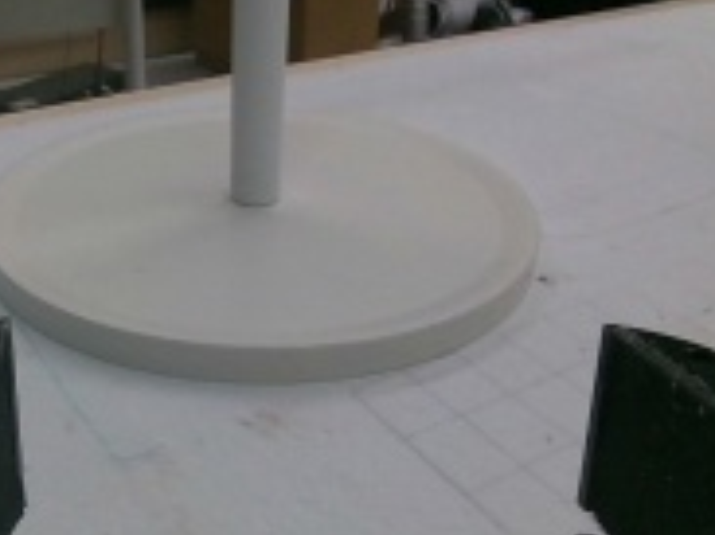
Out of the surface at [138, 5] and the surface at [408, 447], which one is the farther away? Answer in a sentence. When the surface at [138, 5] and the surface at [408, 447] are compared by camera distance, the farther is the surface at [138, 5].
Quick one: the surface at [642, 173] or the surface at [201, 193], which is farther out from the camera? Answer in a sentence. Comparing the surface at [201, 193] with the surface at [642, 173], the object at greater depth is the surface at [642, 173].
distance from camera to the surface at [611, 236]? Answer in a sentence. The camera sees the surface at [611, 236] at a depth of 0.349 m.
